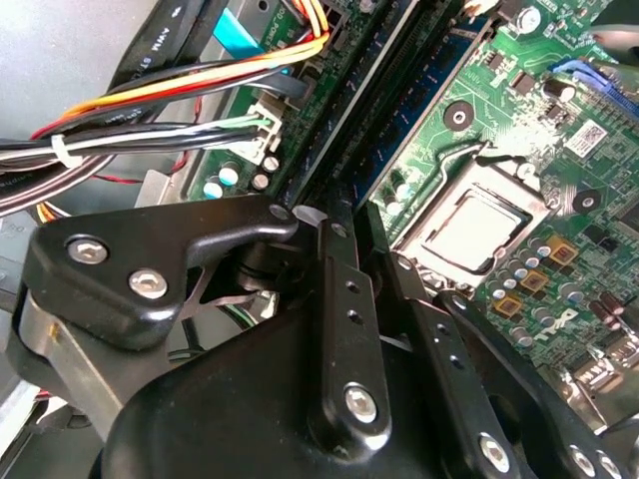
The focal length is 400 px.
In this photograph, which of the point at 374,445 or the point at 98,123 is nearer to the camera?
the point at 374,445

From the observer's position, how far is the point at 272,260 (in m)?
0.11

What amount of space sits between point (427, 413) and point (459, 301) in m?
0.05

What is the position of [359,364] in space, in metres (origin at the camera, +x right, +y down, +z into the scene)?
(0.008, 0.024, 0.075)

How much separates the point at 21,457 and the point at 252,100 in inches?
7.91

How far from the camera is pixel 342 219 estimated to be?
0.427 ft

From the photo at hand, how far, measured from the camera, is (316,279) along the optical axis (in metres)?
0.10

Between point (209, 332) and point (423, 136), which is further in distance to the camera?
point (209, 332)

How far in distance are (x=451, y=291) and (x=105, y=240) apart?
3.84 inches

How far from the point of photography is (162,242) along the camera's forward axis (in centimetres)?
8.4

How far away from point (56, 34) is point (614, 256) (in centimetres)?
26.7

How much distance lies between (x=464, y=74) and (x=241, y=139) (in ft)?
0.29

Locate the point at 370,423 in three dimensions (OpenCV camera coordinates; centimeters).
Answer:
(0.9, 3.1, 6.5)

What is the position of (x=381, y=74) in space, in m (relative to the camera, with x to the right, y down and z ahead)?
(0.023, -0.059, 0.142)

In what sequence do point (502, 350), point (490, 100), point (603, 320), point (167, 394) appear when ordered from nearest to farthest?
point (167, 394)
point (502, 350)
point (490, 100)
point (603, 320)

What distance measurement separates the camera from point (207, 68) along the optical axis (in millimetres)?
102

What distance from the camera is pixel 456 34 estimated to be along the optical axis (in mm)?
127

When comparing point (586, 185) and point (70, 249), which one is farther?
point (586, 185)

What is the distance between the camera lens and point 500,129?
158 millimetres

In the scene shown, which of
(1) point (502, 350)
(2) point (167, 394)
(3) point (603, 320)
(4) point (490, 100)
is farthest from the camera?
(3) point (603, 320)

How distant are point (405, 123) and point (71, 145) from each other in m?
0.10

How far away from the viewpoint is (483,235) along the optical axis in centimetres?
17.9

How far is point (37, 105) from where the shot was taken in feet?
0.55
